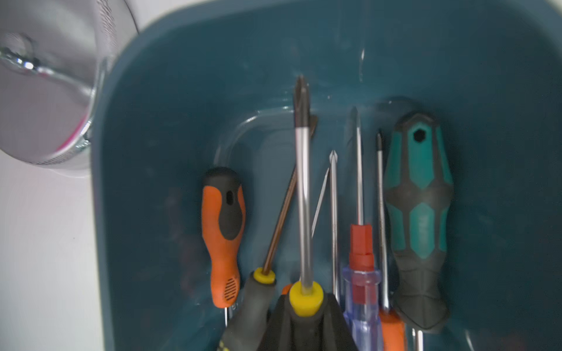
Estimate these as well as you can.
[request] How far off is the yellow cap seen at <305, 304> from whoever took this picture? (in centimeters) Tell me briefly.
[reply] Close to 7.5 cm.
[request] Does the screwdriver seen at <418, 178> lie closer than 10 cm to the tips of the claw?
[reply] Yes.
[request] Tell me the sideways offset of the handle seen at <223, 208> relative to the end effector. (in centimeters) Tell me briefly.
[reply] From here, 4.3 cm to the left.
[request] how much to nudge the hand left or right for the yellow cap seen at <305, 304>
(in centimeters) Tell me briefly.
[reply] Maybe 0.4 cm to the right.
[request] Up or down from the gripper's aim in the wrist cam: how far to the handle seen at <223, 208>? (in centimeters) Tell me briefly.
[reply] 2.4 cm up in the tool frame.
[request] What's the approach-axis offset to the handle seen at <223, 208> from the fingertips? (in centimeters) Answer in a sentence.
[reply] I'd say 3.6 cm.
